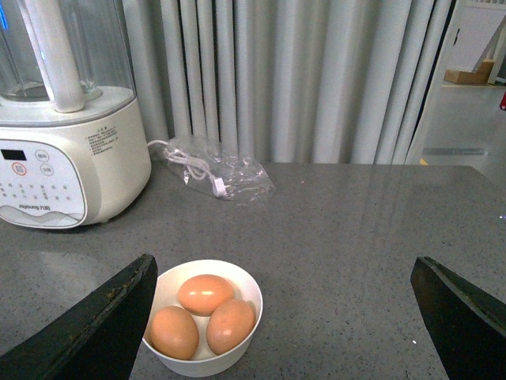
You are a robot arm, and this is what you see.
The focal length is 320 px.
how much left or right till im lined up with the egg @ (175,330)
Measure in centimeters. Estimate: 7.9cm to the left.
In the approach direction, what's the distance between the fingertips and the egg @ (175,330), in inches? 4.2in in the pointing direction.
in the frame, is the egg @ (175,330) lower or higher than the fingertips The egg @ (175,330) is lower in the frame.
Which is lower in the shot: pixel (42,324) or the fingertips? In the shot, pixel (42,324) appears lower than the fingertips.
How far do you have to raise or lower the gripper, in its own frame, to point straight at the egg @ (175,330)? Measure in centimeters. The gripper should go 17.9cm down.
